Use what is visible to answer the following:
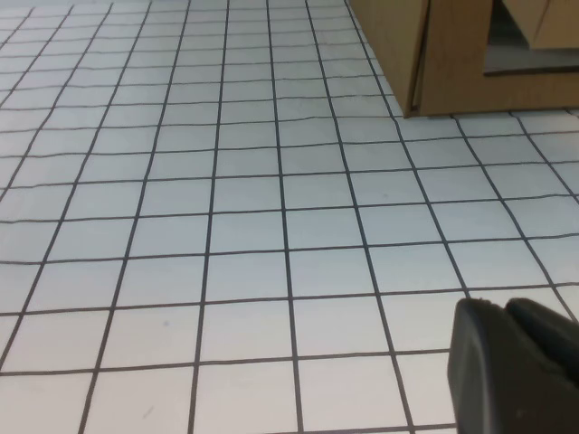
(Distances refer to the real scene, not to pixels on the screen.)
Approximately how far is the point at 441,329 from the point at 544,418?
0.688 ft

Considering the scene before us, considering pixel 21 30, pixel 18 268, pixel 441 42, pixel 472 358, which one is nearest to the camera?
pixel 472 358

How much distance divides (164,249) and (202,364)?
0.294 ft

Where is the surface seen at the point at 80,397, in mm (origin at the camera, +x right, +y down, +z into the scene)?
(-96, 80, 253)

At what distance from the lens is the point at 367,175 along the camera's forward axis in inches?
15.13

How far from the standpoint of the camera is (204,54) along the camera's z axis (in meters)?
0.55

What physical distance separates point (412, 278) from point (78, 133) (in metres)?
0.29

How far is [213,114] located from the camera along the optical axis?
457mm

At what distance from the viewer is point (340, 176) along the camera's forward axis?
1.260ft

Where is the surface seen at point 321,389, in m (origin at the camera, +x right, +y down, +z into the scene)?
(0.014, 0.077, 0.253)

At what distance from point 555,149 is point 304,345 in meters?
0.26

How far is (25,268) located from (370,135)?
0.845ft

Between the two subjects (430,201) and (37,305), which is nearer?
(37,305)

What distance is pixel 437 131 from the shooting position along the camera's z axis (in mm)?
429

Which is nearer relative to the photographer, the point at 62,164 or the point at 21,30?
the point at 62,164

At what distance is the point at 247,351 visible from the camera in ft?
0.89

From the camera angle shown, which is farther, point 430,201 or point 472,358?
point 430,201

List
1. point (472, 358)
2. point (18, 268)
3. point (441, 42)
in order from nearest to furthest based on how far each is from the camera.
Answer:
1. point (472, 358)
2. point (18, 268)
3. point (441, 42)

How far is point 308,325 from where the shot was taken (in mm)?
282

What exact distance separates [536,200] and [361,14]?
1.052 feet

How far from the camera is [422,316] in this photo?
0.937 feet

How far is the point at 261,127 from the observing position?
1.443 ft

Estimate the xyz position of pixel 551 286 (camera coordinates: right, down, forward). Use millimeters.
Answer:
(141, 34, 301)
